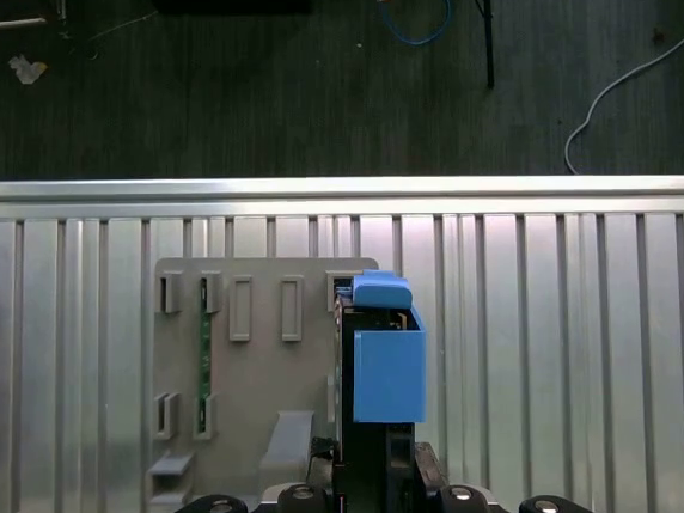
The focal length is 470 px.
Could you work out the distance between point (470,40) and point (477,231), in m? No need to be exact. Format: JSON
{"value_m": 1.04}
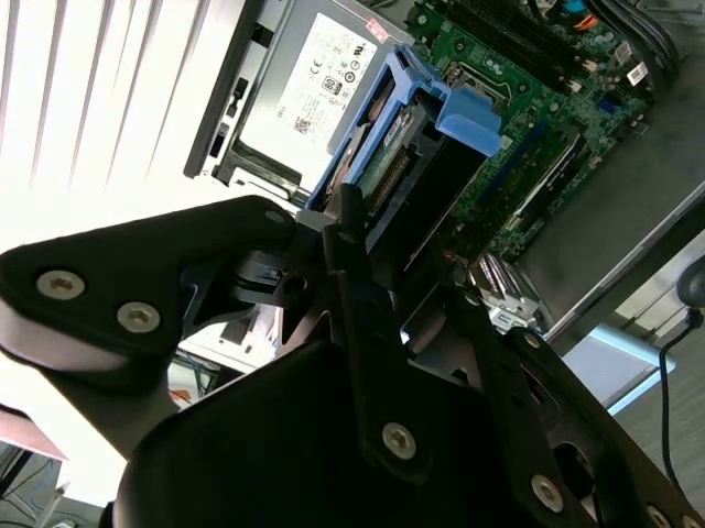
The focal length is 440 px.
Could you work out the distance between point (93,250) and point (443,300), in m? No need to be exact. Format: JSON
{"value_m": 0.09}
